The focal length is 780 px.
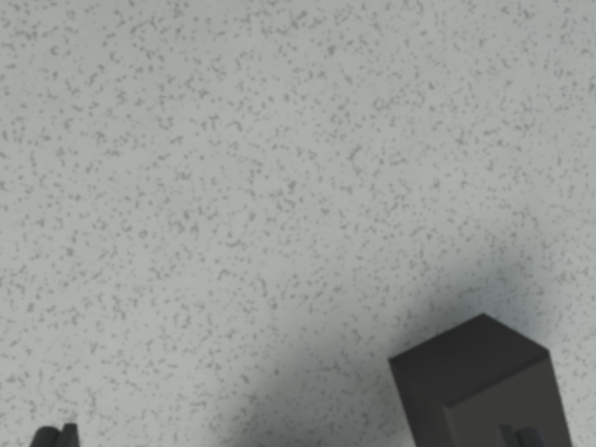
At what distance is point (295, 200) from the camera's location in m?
0.23

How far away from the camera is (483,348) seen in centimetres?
24.2

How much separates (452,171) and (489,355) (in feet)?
0.19

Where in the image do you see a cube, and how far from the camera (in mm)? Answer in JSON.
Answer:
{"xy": [477, 396], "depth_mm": 224}

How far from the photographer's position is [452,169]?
0.812ft

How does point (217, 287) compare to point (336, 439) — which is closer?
point (217, 287)

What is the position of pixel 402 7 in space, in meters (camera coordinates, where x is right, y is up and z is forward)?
(0.030, 0.063, 0.230)

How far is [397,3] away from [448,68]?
0.085 feet

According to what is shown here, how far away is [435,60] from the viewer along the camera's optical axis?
23.7cm

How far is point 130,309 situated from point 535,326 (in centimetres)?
13.9

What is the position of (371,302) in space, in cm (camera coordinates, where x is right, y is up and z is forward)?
(2.3, -2.5, 24.8)

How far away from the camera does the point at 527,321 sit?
270mm

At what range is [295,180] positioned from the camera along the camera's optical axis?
230 mm

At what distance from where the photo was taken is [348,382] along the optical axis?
25.1 cm

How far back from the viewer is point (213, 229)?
225 mm

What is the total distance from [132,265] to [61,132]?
4.2 cm
